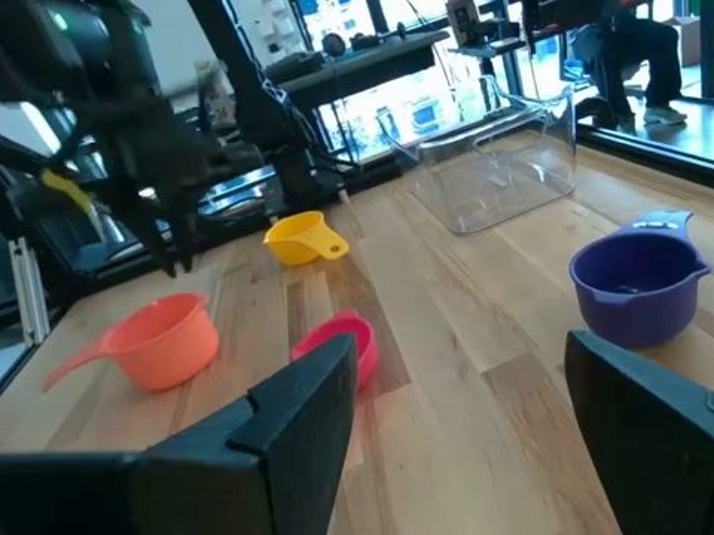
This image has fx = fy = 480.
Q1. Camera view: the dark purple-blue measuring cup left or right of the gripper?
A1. Right.

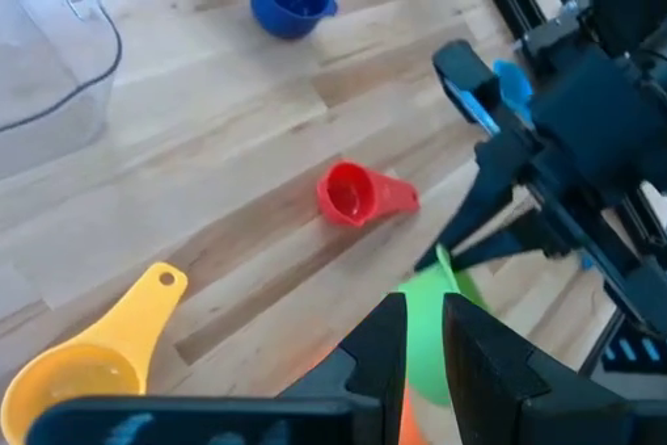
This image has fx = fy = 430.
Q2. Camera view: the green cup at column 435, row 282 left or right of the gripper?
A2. Right.

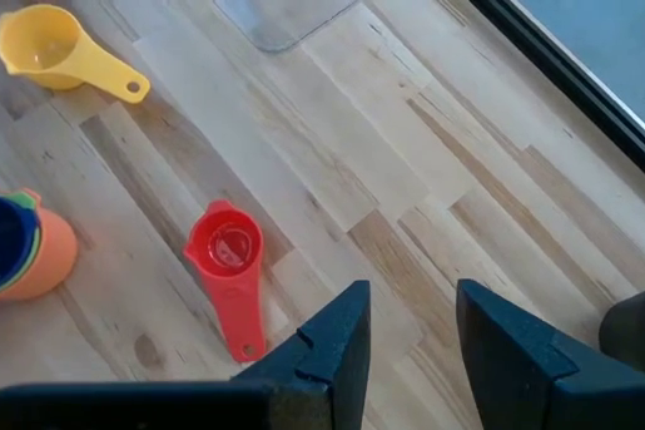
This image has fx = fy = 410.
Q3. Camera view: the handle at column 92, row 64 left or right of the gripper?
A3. Left.

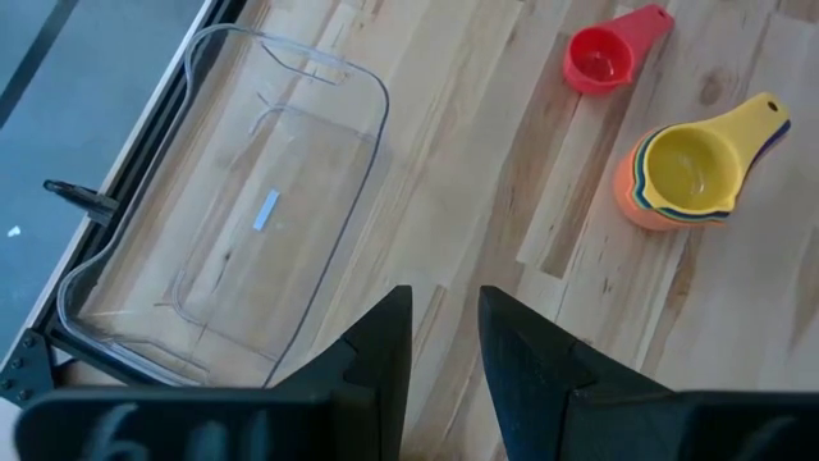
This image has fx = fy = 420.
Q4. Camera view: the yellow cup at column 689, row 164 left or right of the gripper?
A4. Right.

